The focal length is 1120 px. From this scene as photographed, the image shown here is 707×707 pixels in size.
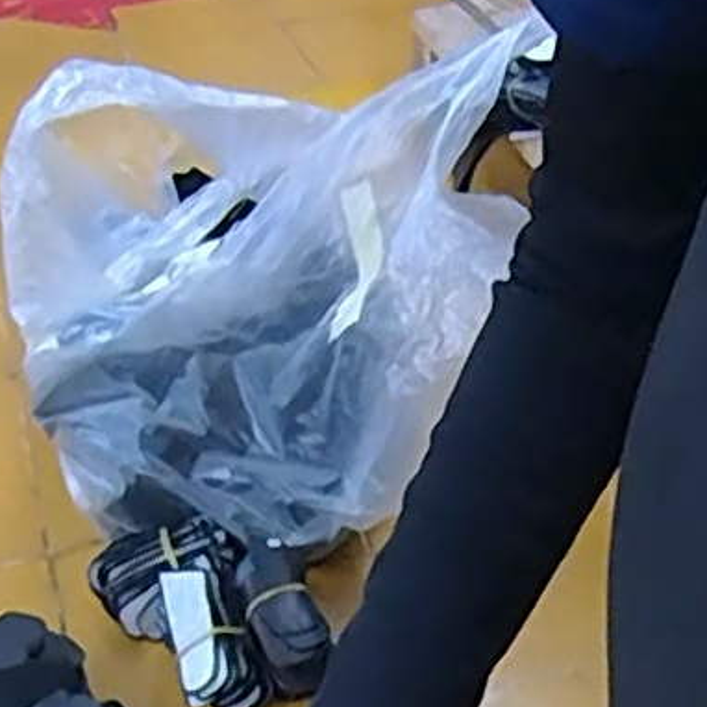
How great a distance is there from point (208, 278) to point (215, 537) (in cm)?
16.0

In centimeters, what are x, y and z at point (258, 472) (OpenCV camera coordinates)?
(-6.0, 7.5, 70.2)

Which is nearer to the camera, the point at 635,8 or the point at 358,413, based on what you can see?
the point at 635,8

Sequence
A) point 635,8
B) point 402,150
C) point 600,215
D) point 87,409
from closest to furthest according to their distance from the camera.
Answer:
1. point 635,8
2. point 600,215
3. point 402,150
4. point 87,409

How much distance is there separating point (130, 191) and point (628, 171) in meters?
0.591

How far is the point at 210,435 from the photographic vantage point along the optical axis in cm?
70.6

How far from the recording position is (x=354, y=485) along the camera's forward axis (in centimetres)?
67.4

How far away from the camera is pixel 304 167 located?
677mm

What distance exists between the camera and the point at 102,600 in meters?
0.688

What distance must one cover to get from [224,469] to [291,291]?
4.70 inches

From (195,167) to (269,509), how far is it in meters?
0.375

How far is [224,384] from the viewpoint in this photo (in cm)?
72.1

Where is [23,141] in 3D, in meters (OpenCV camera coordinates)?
(-0.195, -0.125, 0.663)

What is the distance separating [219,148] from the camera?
0.697 m

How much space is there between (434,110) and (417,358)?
14.8 centimetres

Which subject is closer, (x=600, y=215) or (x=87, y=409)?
(x=600, y=215)

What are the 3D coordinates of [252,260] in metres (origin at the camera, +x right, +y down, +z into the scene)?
(-0.062, -0.057, 0.688)

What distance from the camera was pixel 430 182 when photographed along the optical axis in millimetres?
653

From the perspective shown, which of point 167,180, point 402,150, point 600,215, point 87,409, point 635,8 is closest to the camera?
point 635,8

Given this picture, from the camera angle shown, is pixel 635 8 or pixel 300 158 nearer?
pixel 635 8

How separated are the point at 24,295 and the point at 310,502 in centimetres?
21.2

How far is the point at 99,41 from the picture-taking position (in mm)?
1371

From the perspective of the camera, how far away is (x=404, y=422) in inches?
25.57
